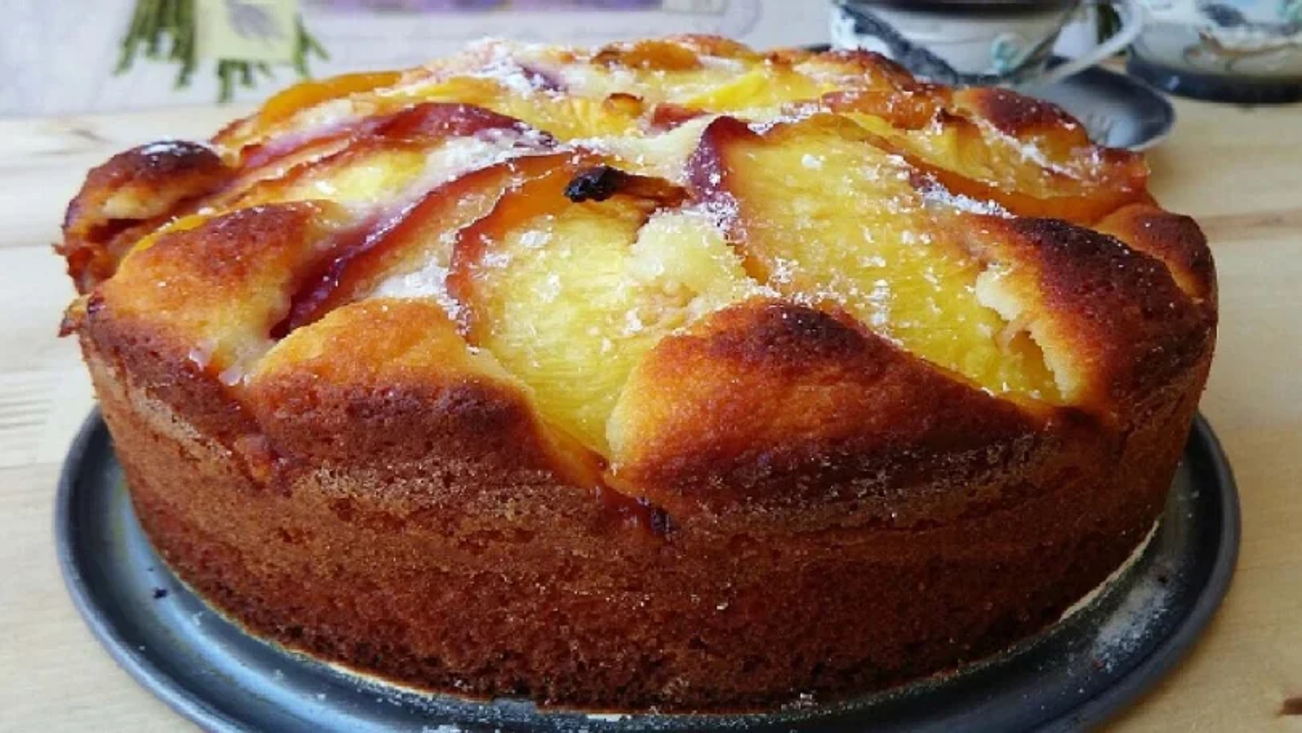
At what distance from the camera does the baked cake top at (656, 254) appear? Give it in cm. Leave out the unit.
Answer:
39.7
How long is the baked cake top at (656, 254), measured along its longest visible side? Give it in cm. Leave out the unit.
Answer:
24.0
